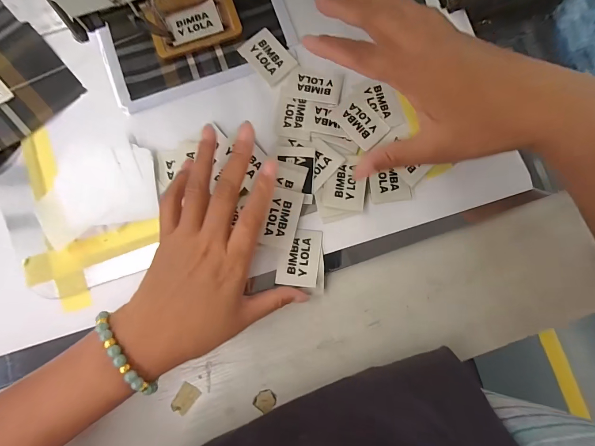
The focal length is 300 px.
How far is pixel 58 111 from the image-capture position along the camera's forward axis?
0.281 metres

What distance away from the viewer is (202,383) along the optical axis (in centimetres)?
26.7

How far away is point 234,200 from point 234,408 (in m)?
0.186

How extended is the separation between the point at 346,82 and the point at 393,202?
11.9 cm

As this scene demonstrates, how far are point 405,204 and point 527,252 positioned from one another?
0.411 ft

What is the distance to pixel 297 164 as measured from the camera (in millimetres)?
265

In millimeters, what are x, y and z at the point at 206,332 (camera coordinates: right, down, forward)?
(-64, 78, 216)

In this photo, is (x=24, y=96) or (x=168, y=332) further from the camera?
(x=24, y=96)

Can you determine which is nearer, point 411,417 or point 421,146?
point 411,417

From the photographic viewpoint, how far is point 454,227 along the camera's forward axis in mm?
269

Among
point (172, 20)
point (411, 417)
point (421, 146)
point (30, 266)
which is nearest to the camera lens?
point (411, 417)

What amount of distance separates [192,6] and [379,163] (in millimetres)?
240

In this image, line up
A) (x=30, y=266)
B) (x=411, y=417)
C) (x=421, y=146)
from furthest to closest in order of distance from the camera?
(x=30, y=266)
(x=421, y=146)
(x=411, y=417)

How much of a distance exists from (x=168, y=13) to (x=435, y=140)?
27.3cm

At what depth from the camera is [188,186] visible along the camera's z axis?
0.223m

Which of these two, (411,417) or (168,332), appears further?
(168,332)

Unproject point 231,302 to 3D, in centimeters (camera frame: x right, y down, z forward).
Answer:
(-4.8, 5.8, 22.1)

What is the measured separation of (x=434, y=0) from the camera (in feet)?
0.960

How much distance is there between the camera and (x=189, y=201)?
0.221 meters

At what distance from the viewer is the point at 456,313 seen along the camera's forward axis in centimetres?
27.3

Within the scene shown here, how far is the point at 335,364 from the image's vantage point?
10.64 inches

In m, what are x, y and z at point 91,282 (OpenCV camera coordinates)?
(-0.174, 0.051, 0.257)

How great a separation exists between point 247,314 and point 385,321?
0.415 feet
